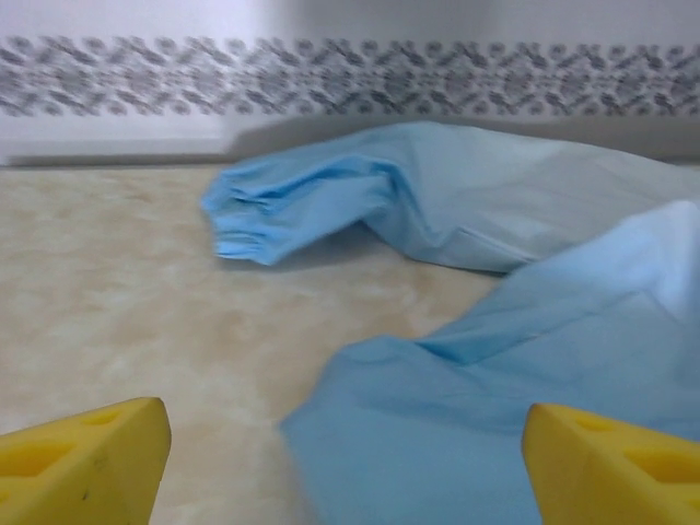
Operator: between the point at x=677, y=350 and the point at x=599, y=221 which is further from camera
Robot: The point at x=599, y=221
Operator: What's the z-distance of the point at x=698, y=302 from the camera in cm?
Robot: 25.3 centimeters
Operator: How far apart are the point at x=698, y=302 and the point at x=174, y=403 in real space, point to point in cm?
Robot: 31.7 centimeters
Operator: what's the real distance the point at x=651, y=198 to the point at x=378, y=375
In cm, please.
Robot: 28.6 centimeters
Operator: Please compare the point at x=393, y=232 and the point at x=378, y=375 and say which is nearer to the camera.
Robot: The point at x=378, y=375
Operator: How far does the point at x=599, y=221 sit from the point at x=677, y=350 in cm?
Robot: 11.1 centimeters
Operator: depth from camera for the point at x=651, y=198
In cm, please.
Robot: 34.9 centimeters
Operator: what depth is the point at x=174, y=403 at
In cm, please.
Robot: 25.4 centimeters
